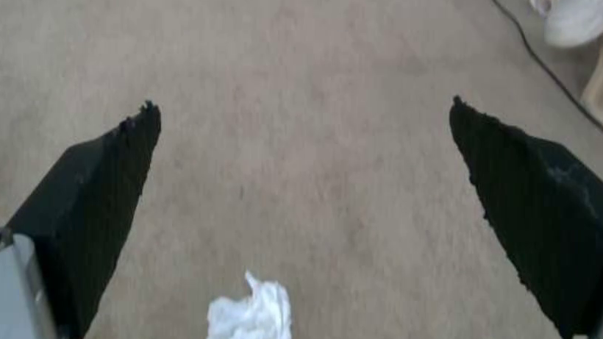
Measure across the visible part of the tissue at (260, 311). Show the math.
True span ~ 10.8 cm
Edges: (207, 311), (290, 311)
Span in the image = 290 - 207 = 83 px
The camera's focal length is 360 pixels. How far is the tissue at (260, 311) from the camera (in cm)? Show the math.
Depth = focal length * true span / span in the image = 360 * 10.8 / 83 = 46.8 cm
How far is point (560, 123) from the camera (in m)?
0.77
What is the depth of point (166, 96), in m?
0.77
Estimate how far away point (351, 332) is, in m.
0.46
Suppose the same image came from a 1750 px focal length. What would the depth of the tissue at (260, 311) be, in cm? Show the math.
Depth = focal length * true span / span in the image = 1750 * 10.8 / 83 = 227.7 cm
